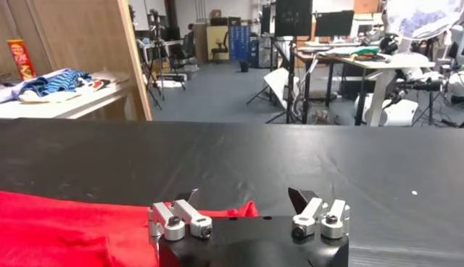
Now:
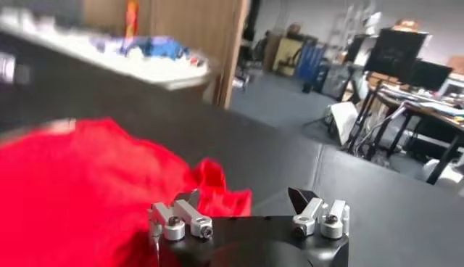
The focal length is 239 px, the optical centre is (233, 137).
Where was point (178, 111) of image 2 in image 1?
[69, 140]
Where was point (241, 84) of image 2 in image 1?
[179, 84]
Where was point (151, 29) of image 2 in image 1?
[52, 65]
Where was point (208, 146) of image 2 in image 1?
[91, 162]
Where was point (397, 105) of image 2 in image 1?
[311, 59]
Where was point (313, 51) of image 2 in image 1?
[240, 30]
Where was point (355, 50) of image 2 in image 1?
[267, 20]
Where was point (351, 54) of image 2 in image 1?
[264, 25]
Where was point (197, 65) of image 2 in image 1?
[103, 86]
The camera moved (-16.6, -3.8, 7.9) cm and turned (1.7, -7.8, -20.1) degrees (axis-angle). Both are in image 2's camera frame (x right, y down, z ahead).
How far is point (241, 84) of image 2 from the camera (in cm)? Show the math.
Match in image 1: (179, 84)
Lens distortion: small
Without the rotation = (179, 84) rotated by (-1.7, 7.8, 20.1) degrees = (232, 83)
Disparity in x = 232 − 241 = -9 px, too small to triangulate
Depth ≈ 468.8 cm
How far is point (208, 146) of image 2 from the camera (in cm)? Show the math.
Match in image 1: (91, 162)
Lens distortion: small
Without the rotation = (91, 162) rotated by (-1.7, 7.8, 20.1) degrees = (130, 126)
Disparity in x = 130 − 208 = -78 px
Pixels from centre = 130 − 233 = -103 px
Depth = (focal length × move right − pixels from centre × move ahead) ÷ disparity = (239 × (-16.6) − (-103) × 7.9) ÷ (-78) = (-3967.4 − (-813.7)) ÷ (-78) = -3153.7 ÷ (-78) = 40.4 cm
